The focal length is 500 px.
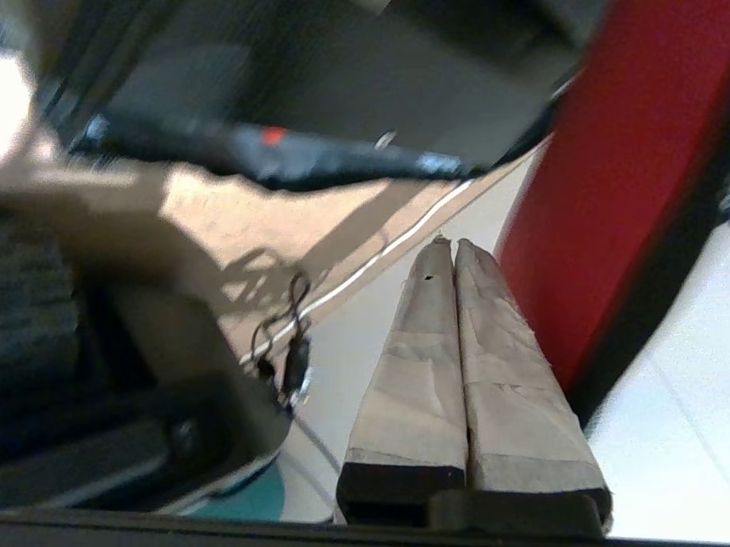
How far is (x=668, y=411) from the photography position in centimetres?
68.4

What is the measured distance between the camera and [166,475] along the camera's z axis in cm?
34.3

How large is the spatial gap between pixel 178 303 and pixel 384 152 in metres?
0.368

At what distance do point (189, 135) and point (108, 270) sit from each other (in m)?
0.391

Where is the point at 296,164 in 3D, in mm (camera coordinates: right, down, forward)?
(-34, -55, 254)

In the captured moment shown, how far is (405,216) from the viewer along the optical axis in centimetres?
81.7

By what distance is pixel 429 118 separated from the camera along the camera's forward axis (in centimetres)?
24.5

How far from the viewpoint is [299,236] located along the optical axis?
687 millimetres

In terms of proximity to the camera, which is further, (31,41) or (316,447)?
(316,447)

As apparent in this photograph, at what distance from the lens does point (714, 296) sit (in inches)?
25.97

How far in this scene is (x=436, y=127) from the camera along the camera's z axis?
25.7 centimetres

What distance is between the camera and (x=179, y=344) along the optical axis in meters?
0.476

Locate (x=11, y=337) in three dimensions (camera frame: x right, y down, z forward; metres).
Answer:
(-0.223, 0.041, 0.329)

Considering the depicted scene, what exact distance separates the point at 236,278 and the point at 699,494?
719 mm

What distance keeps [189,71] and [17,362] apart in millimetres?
277

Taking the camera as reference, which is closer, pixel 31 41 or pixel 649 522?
pixel 31 41

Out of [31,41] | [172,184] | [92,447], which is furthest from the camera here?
[172,184]

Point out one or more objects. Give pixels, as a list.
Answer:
- red panel (624,168)
